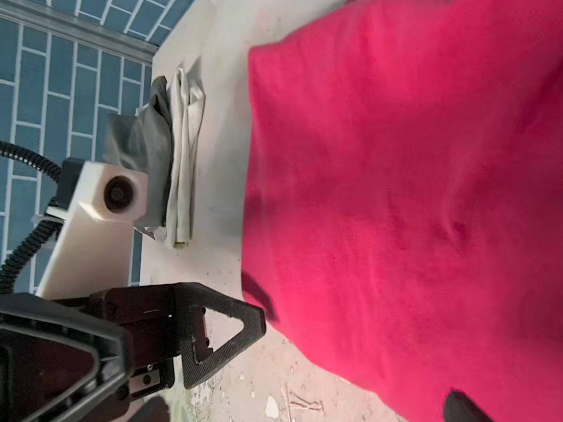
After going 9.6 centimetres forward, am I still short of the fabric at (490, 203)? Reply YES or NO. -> NO.
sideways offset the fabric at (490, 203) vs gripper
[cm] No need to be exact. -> The lateral move that lines the hand up with the fabric at (490, 203) is 7 centimetres right.
